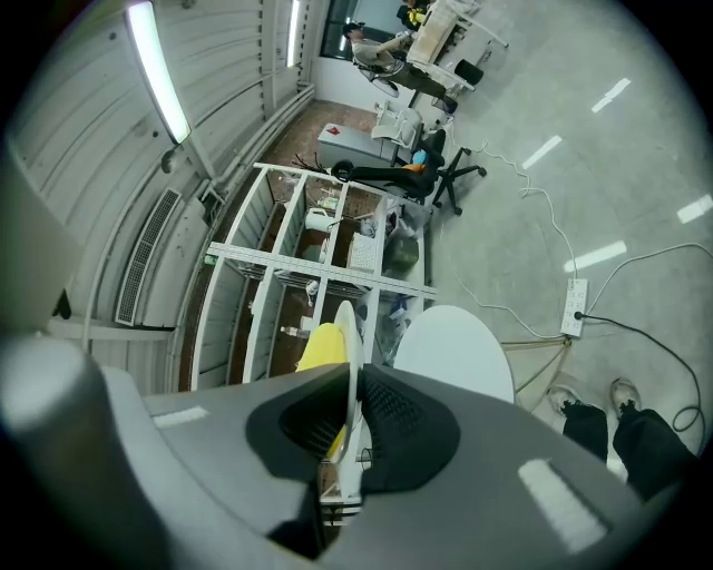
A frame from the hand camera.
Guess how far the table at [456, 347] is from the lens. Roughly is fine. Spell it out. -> thirty-eight centimetres
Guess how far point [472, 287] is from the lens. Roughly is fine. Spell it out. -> one hundred three centimetres
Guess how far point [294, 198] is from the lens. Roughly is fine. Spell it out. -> one hundred thirty-four centimetres
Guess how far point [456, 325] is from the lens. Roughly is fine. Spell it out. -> thirty-nine centimetres
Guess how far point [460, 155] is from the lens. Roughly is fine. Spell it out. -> one hundred seventeen centimetres
